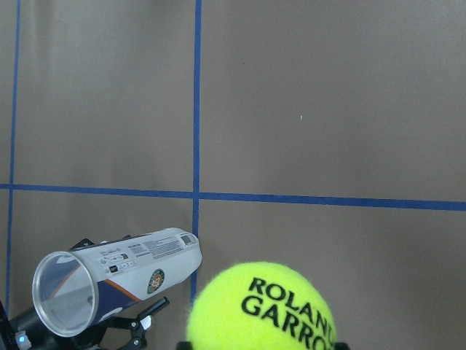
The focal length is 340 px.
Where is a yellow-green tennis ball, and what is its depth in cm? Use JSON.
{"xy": [259, 305], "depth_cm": 13.4}
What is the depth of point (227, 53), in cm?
48.0
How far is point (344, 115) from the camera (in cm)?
41.7
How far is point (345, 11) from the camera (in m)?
0.420
